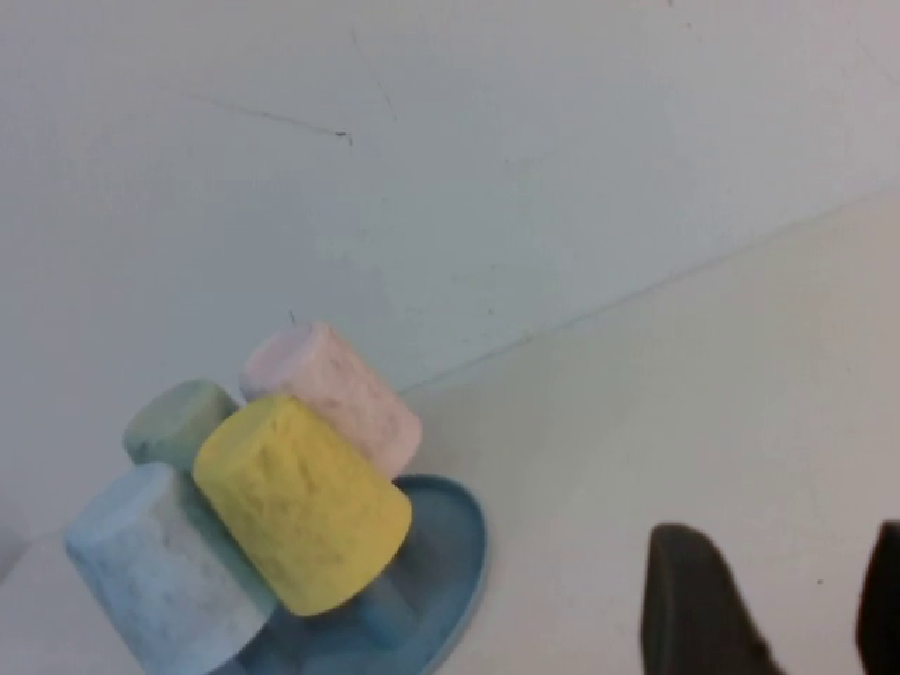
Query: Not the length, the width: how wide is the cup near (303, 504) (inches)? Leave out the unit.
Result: 2.7
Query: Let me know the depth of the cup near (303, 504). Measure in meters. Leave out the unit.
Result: 0.377
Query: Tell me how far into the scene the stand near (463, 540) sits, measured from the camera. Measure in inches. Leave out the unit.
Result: 18.5
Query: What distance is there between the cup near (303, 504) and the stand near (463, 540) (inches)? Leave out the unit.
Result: 4.8
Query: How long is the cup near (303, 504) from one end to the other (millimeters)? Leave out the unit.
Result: 102
